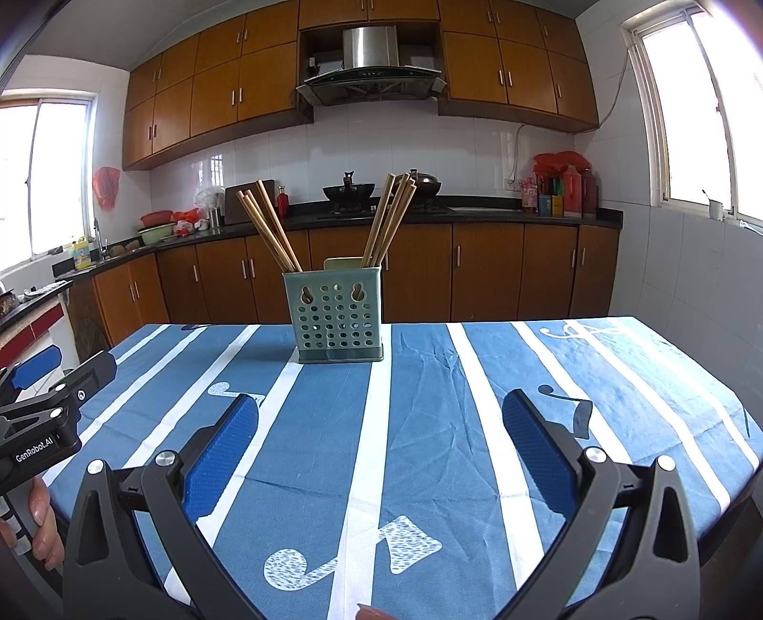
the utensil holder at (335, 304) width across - 5 in
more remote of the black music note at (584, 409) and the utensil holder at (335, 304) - the utensil holder
